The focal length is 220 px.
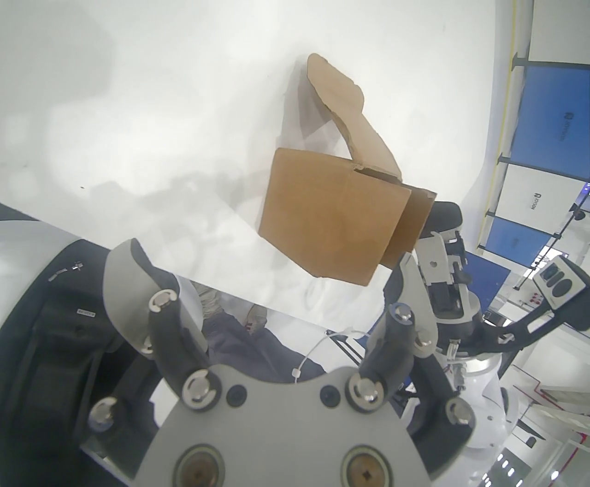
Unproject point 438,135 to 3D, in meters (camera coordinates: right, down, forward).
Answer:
(0.263, -0.186, 0.369)

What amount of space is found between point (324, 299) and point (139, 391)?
30.3cm

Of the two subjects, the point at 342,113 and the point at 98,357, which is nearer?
the point at 342,113

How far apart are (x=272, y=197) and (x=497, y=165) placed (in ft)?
14.389

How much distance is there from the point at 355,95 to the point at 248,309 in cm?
117.2

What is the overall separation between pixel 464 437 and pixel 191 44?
0.716 feet

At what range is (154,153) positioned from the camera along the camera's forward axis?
13.7cm

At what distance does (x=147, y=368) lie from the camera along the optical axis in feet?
0.266

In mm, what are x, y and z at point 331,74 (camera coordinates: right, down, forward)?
(37, -140, 178)

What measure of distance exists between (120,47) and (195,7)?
0.050 metres

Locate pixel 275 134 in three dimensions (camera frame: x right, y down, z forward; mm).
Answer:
(-9, -91, 184)

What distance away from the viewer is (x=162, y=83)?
0.408ft

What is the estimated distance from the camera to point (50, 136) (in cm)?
10.3

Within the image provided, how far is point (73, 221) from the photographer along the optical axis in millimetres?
125

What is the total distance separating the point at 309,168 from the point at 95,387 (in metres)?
0.750

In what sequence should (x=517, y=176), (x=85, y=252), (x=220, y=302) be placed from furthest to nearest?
1. (x=517, y=176)
2. (x=220, y=302)
3. (x=85, y=252)

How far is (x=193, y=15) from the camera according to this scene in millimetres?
118

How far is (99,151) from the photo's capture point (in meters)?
0.119

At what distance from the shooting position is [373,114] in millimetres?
249

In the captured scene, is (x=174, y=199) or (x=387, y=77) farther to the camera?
(x=387, y=77)

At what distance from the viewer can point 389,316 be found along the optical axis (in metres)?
0.083

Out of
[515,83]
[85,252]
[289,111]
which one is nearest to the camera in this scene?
[289,111]

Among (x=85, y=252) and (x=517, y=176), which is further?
(x=517, y=176)
